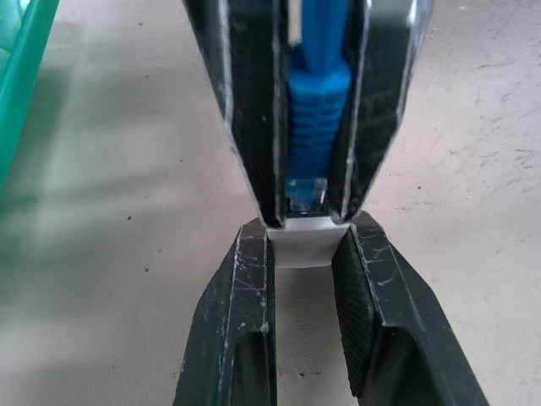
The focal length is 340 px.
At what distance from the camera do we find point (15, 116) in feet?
0.39

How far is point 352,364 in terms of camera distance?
0.225 feet

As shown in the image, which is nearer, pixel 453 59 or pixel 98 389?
pixel 98 389

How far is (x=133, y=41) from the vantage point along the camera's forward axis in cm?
15.7

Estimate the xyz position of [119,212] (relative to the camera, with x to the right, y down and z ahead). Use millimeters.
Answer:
(-53, 3, 116)

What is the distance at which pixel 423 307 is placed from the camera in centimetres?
6.2

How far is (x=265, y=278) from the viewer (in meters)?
0.07

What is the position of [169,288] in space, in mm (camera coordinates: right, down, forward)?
(-31, 26, 102)

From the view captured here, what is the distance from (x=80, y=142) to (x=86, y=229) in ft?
0.13

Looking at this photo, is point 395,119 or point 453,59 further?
point 453,59

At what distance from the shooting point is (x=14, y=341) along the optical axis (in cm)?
9.8

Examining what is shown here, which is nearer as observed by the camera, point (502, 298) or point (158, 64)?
point (502, 298)

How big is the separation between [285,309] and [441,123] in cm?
9.3

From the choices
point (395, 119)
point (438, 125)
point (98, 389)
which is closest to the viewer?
point (395, 119)

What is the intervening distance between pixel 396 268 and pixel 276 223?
0.03 m

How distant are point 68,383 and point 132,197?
0.06m

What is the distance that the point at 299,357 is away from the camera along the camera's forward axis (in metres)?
0.09

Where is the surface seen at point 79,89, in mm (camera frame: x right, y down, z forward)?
(-84, -50, 144)

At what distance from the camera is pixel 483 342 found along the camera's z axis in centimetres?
9.1

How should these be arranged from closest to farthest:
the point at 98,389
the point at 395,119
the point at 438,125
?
the point at 395,119 < the point at 98,389 < the point at 438,125

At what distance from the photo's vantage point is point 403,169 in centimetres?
11.8

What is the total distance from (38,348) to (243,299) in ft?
0.25
